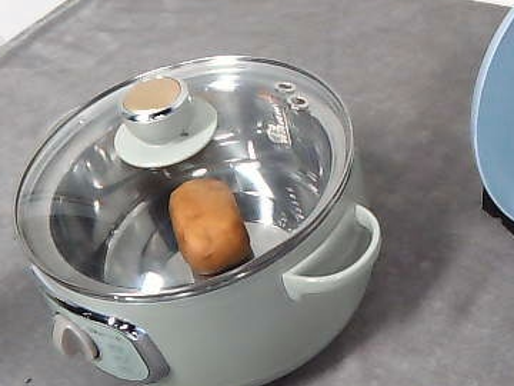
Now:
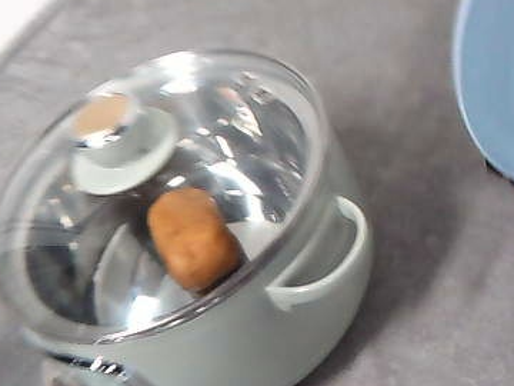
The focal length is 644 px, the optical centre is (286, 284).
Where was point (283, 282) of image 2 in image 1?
[298, 271]
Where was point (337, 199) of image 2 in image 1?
[356, 207]
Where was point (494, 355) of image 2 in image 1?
[470, 373]
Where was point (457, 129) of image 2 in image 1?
[459, 169]
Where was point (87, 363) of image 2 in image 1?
[101, 318]
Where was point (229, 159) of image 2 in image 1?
[252, 161]
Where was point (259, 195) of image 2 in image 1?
[273, 199]
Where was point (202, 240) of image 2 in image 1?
[220, 227]
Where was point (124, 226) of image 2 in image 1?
[144, 204]
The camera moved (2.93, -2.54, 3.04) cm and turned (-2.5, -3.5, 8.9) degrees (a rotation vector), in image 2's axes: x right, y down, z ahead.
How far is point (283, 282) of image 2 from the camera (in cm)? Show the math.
In image 1: (298, 271)
Lens distortion: small
Without the rotation = (298, 271) rotated by (2.5, 3.5, -8.9) degrees = (333, 238)
Parallax in x = 333 - 283 = 50 px
Pixels from centre = 333 - 286 = 47 px
Depth = (focal length * move right - pixels from centre * move ahead) / parallax = (644 * 2.93 - 47 * 3.04) / 50 = (1886.92 - 142.88) / 50 = 1744.04 / 50 = 34.9 cm
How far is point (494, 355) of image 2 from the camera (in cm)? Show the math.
In image 1: (470, 373)
Lens distortion: small
Without the rotation = (470, 373) rotated by (2.5, 3.5, -8.9) degrees = (522, 313)
Parallax in y = 313 - 355 = -42 px
Pixels from centre = 313 - 284 = 29 px
Depth = (focal length * move down - pixels from centre * move ahead) / parallax = (644 * (-2.54) - 29 * 3.04) / (-42) = (-1635.76 - 88.16) / (-42) = -1723.92 / (-42) = 41.0 cm
